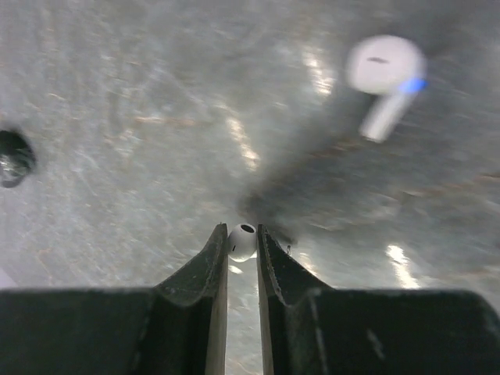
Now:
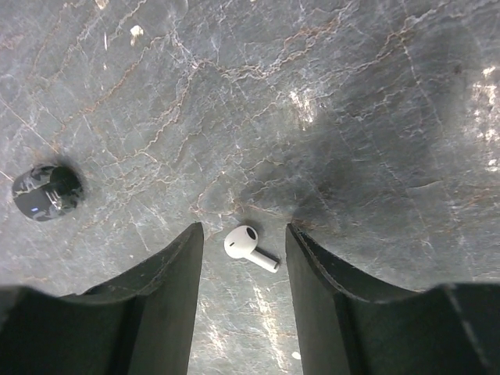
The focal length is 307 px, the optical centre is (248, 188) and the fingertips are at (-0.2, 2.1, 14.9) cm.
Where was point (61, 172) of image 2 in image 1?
[3, 135]
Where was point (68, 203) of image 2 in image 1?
[16, 162]
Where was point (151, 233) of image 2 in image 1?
[90, 176]
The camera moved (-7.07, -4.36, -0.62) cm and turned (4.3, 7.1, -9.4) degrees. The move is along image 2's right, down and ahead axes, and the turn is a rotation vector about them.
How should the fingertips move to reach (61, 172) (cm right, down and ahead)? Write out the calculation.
Same point in image 1: (3, 135)
Lens distortion: small
Corrected for the turn = (3, 135) rotated by (-4.3, -7.1, 9.4) degrees = (-50, 107)
Parallax in x = -50 − 61 = -111 px
Pixels from centre = -50 − 248 = -298 px
Depth = (focal length × move right − pixels from centre × move ahead) / parallax = (307 × (-7.07) − (-298) × (-0.62)) / (-111) = (-2170.49 − 184.76) / (-111) = -2355.25 / (-111) = 21.2 cm
Right of the camera ≈ -13.1 cm
Down from the camera ≈ -1.1 cm
Offset = (right, down, depth) − fingertips = (-13.1, -1.1, 21.2) − (-0.2, 2.1, 14.9) = (-12.9, -3.2, 6.3) cm
If I closed now, would that point be between the fingertips? no
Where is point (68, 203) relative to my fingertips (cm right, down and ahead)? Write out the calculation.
Same point in image 1: (16, 162)
Lens distortion: small
Corrected for the turn = (16, 162) rotated by (-4.3, -7.1, 9.4) degrees = (-41, 139)
Parallax in x = -41 − 68 = -109 px
Pixels from centre = -41 − 248 = -289 px
Depth = (focal length × move right − pixels from centre × move ahead) / parallax = (307 × (-7.07) − (-289) × (-0.62)) / (-109) = (-2170.49 − 179.18) / (-109) = -2349.67 / (-109) = 21.6 cm
Right of the camera = (x − centre x) × depth / focal length = (68 − 248) × 21.6 / 307 = -12.7 cm
Down from the camera = (y − centre y) × depth / focal length = (203 − 188) × 21.6 / 307 = 1.1 cm
Offset = (right, down, depth) − fingertips = (-12.7, 1.1, 21.6) − (-0.2, 2.1, 14.9) = (-12.5, -1.0, 6.7) cm
If I closed now, would that point be between the fingertips? no
